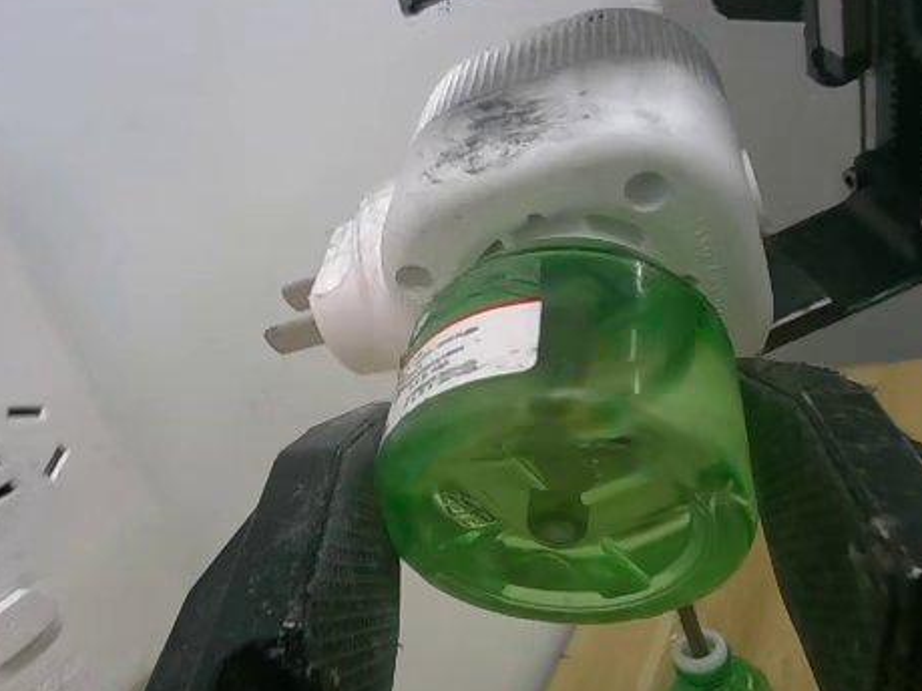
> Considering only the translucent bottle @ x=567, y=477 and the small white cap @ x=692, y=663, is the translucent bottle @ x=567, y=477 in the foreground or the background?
the foreground
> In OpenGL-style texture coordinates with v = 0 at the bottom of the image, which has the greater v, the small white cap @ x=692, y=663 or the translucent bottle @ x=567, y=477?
the translucent bottle
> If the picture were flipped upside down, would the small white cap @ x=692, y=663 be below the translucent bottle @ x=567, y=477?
no
